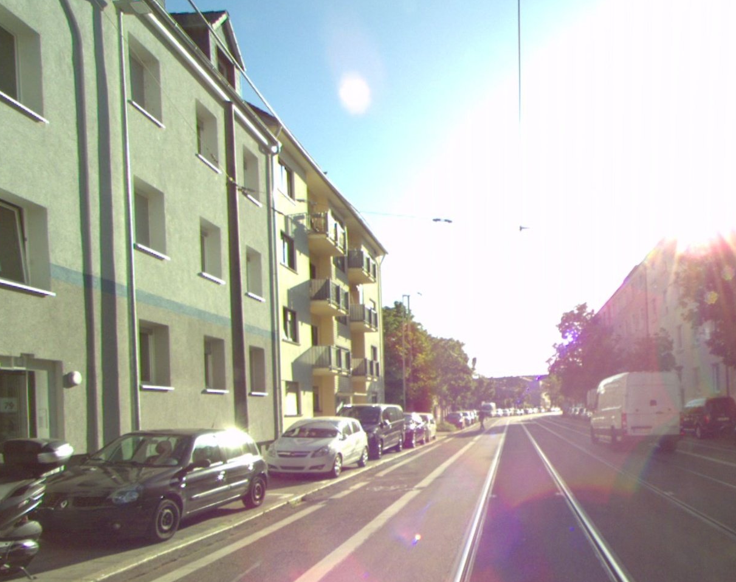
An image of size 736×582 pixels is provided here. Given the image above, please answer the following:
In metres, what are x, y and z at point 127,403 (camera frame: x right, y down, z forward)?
(-4.82, 2.45, 12.95)

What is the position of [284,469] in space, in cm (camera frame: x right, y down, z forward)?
(-191, 417, 1330)

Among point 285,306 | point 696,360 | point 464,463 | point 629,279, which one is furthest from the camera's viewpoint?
point 629,279

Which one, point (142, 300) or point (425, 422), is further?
point (425, 422)

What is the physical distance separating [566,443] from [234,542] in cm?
1660

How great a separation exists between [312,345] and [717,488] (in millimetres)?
17715

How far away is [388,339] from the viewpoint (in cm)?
4438

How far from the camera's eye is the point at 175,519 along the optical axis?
7.87 m

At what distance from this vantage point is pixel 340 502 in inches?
433

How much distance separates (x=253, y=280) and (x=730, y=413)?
19285 mm

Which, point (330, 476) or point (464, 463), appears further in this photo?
point (464, 463)

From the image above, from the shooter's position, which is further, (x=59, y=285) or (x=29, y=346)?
(x=59, y=285)

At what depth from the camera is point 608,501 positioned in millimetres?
8160

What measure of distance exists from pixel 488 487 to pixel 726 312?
1358cm

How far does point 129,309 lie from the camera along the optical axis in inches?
521

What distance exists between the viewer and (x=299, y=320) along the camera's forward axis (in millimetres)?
23101

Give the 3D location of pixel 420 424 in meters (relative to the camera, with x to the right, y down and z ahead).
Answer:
(2.32, 5.91, 24.57)

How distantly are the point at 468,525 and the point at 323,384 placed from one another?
1953 cm

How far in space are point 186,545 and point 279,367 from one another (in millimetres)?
12359

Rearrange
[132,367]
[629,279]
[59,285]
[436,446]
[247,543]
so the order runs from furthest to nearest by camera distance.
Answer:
[629,279] → [436,446] → [132,367] → [59,285] → [247,543]

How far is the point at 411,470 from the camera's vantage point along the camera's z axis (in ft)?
51.4

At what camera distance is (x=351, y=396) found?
90.0ft

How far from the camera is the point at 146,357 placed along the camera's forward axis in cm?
1451
